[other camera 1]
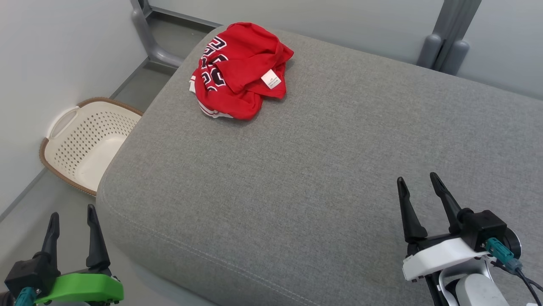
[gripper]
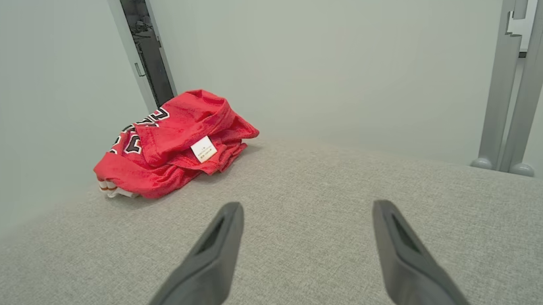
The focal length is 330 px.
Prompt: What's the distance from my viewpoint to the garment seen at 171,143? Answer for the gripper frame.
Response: 432 mm

